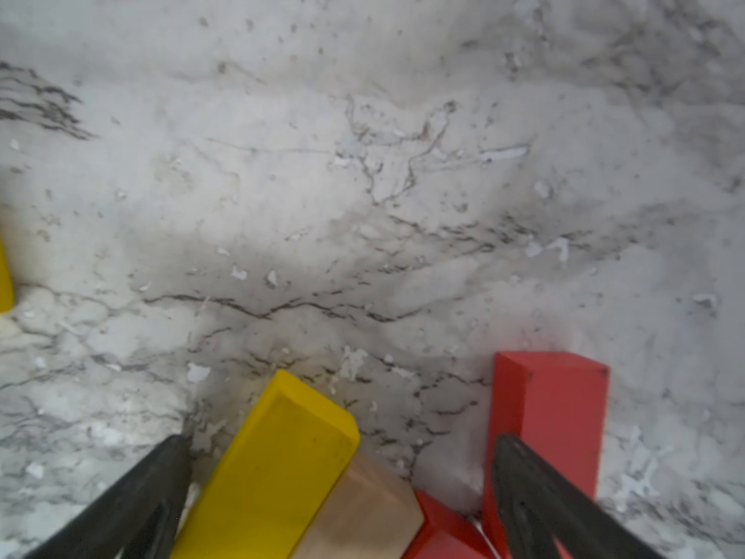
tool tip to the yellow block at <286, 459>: 1.7 cm
